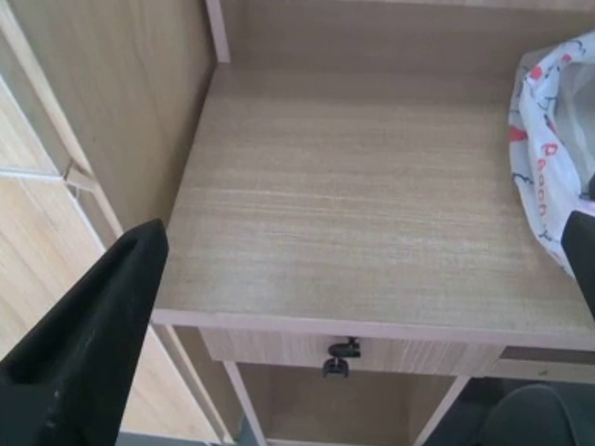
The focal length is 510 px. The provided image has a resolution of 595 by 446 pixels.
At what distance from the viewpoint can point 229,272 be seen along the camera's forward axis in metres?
0.44

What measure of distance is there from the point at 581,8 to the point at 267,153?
470mm

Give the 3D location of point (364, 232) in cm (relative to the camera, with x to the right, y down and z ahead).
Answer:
(5.9, 0.9, 46.2)

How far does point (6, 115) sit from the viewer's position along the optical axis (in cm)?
32.0

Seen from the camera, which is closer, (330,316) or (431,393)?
(330,316)

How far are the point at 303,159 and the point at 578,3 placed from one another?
17.34 inches

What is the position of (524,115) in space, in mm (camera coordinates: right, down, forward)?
(204, -96, 465)

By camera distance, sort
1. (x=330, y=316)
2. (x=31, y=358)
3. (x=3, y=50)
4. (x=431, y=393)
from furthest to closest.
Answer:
(x=431, y=393), (x=330, y=316), (x=3, y=50), (x=31, y=358)

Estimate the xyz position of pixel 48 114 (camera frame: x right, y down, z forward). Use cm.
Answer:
(-15.7, -6.8, 33.5)

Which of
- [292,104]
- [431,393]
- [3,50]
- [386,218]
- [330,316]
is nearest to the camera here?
[3,50]

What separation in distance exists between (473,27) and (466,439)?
777 millimetres

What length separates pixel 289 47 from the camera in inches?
24.86

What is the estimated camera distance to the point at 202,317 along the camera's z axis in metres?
0.42

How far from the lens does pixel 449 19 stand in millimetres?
664

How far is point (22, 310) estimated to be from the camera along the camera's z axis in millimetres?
556

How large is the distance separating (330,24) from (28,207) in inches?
16.98

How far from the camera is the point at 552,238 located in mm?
401

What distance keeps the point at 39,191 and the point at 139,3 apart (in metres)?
0.17

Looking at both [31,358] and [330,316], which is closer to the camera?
[31,358]

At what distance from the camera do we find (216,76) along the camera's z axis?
1.952 feet

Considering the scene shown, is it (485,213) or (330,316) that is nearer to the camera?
(330,316)

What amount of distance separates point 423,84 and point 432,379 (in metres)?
0.40

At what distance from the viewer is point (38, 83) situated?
1.043 ft
